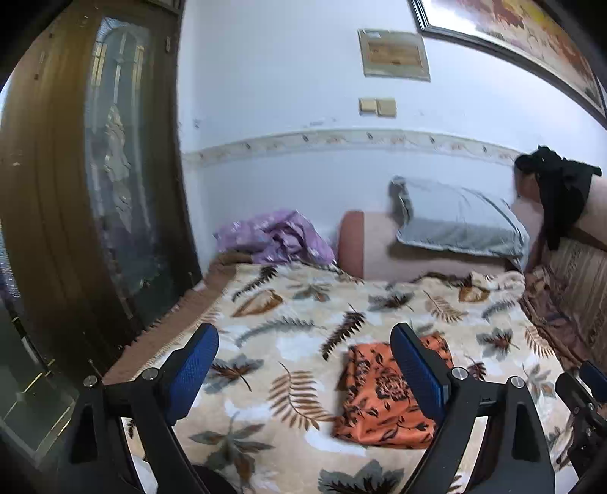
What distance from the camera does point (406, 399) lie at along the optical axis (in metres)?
0.336

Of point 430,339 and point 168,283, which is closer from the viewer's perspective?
point 430,339

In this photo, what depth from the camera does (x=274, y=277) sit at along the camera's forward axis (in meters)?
0.854

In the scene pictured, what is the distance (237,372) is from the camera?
18.18 inches

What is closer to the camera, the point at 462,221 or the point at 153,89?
the point at 462,221

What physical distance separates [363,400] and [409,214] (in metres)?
0.629

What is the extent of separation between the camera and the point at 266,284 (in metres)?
0.822

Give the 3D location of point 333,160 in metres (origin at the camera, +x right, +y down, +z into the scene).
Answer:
(0.142, -0.467, 1.005)

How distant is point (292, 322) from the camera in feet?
2.098

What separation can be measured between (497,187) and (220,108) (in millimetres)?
1513

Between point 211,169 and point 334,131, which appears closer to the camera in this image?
point 334,131

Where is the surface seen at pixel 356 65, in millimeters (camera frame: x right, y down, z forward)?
(253, -924, 788)

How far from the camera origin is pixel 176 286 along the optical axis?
1149mm

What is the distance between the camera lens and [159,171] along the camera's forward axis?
3.117 ft

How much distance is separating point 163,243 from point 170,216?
152mm

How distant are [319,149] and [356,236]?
1.510ft

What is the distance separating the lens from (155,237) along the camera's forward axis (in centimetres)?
98.6

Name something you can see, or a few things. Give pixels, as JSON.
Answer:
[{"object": "dark wooden door", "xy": [87, 197]}]
